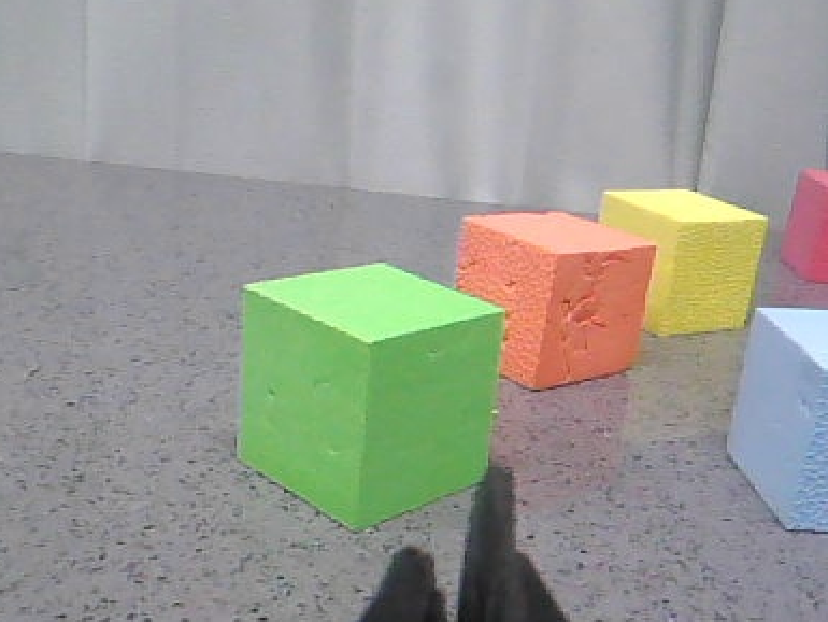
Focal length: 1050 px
the green cube real width	8.2 cm.
